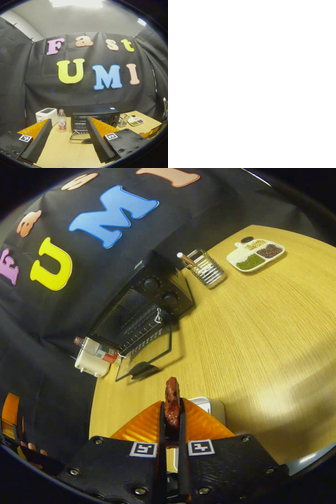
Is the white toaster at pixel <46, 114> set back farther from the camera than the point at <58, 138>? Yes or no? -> Yes.
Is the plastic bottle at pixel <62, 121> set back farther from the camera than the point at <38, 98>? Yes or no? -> No.
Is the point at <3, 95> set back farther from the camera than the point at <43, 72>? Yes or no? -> No.
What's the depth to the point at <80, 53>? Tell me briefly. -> The camera sees the point at <80, 53> at a depth of 37.3 in.
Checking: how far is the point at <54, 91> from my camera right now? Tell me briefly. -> The point at <54, 91> lies at roughly 33.3 in from the camera.
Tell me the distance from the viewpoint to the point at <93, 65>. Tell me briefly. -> Looking through the camera, the point at <93, 65> is about 36.0 in away.
